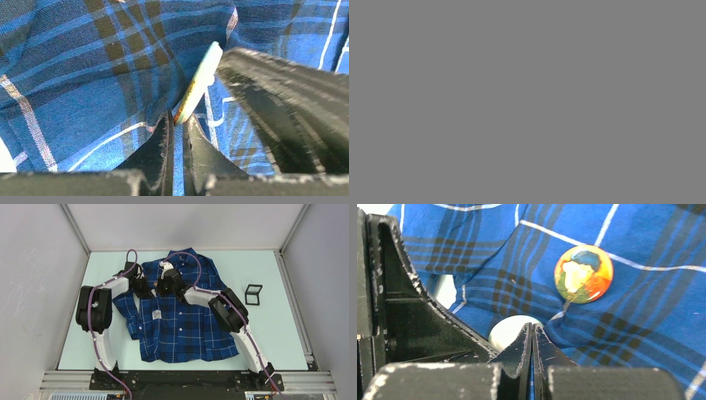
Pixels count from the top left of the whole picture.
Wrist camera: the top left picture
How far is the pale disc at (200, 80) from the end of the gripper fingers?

2.6 centimeters

